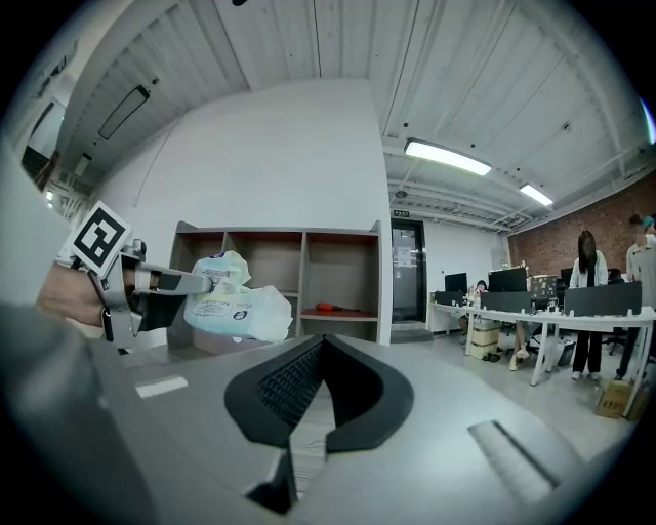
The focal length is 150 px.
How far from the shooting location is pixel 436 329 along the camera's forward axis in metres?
2.890

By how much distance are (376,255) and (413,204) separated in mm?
3283

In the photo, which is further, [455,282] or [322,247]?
[455,282]

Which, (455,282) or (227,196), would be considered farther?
(455,282)

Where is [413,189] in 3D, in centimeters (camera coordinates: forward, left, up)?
(228.7, -144.7, 121.3)

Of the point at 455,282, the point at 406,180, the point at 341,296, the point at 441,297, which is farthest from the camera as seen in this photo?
the point at 441,297

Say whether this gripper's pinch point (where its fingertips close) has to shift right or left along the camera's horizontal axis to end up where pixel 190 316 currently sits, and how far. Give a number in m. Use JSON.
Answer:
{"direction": "left", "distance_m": 0.181}

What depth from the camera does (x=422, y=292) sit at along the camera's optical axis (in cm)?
312.4

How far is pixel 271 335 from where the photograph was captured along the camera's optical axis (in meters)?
0.165

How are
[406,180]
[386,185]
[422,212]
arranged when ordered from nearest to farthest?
[386,185] < [406,180] < [422,212]

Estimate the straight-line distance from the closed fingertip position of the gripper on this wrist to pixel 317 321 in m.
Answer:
0.505

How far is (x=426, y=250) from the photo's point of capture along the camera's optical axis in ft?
10.441

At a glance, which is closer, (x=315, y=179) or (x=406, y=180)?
(x=315, y=179)

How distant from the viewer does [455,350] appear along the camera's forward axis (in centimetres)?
203.1

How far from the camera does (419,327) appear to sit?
295.3 cm

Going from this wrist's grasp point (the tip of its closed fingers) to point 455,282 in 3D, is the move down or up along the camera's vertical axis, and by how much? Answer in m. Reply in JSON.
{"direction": "down", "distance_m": 0.346}

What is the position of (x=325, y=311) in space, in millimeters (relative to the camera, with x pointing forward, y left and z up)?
(539, 9, -180)

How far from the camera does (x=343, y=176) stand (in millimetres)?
673

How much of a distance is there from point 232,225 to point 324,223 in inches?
17.18

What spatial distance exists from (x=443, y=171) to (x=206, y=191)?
2924mm

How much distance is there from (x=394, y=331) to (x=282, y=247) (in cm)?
320.0

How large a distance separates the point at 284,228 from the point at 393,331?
3.281m

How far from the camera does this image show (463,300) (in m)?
2.050

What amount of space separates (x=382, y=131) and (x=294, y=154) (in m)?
1.513

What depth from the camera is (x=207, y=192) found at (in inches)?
27.17

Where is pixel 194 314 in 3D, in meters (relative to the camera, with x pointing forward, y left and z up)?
(0.164, 0.180, -0.072)

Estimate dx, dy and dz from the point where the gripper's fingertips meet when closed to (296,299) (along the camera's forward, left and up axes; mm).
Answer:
(466, 112, -96)
